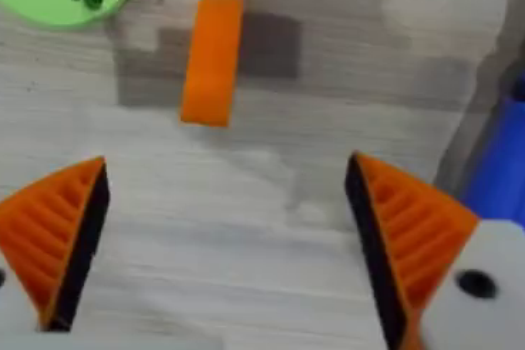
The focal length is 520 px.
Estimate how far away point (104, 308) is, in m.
0.378
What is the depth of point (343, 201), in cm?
32.5
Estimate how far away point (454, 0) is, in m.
0.265
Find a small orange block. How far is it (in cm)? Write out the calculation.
Location: (207, 98)
Edge pixels: (191, 48), (238, 56)
Size in the image = √((238 − 191)² + (56 − 48)²) = 48 px
Physical size ≈ 1.9 cm
Depth = focal length × physical size / size in the image = 520 × 1.9 / 48 = 20.6 cm
